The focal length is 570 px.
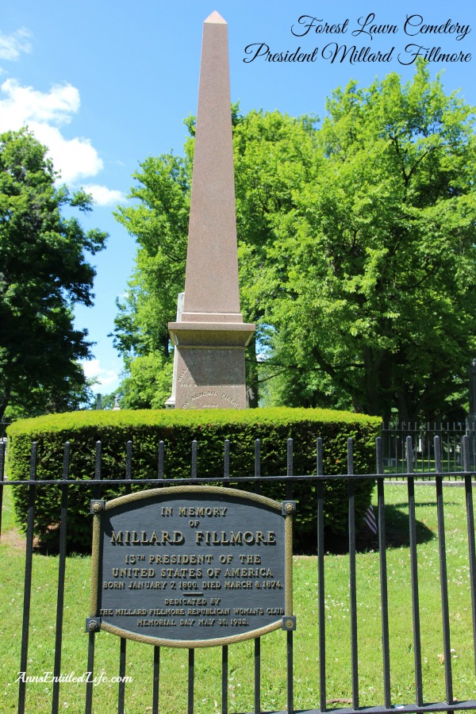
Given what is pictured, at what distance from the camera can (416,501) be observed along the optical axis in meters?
10.6

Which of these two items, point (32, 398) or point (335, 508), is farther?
point (32, 398)

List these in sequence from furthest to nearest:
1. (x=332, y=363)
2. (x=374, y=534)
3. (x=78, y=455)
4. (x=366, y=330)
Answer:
1. (x=332, y=363)
2. (x=366, y=330)
3. (x=374, y=534)
4. (x=78, y=455)

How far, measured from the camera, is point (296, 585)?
220 inches

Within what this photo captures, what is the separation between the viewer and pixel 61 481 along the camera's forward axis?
258 centimetres

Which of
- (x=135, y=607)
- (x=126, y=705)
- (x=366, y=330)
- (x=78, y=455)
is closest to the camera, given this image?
(x=135, y=607)

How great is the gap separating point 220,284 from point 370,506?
4.07 m

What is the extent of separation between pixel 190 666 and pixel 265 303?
711 inches

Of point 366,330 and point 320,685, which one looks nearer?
point 320,685

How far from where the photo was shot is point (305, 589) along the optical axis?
5555mm

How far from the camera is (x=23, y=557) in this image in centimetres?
661

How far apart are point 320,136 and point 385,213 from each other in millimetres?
5660

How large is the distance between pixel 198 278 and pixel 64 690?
6142mm

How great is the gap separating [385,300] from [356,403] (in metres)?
6.10

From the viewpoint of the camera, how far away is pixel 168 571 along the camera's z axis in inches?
103

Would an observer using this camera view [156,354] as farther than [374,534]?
Yes

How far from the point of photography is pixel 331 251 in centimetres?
1902

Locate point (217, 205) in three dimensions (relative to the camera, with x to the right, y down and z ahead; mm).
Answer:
(-321, -2402, 8992)

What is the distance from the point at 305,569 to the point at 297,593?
878 mm

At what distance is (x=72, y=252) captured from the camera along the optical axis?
25875mm

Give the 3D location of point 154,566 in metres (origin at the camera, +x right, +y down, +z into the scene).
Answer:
(-0.39, 0.97, 2.63)

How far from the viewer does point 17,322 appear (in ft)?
83.6

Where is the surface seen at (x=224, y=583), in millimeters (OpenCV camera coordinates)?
(-61, 1060, 2648)
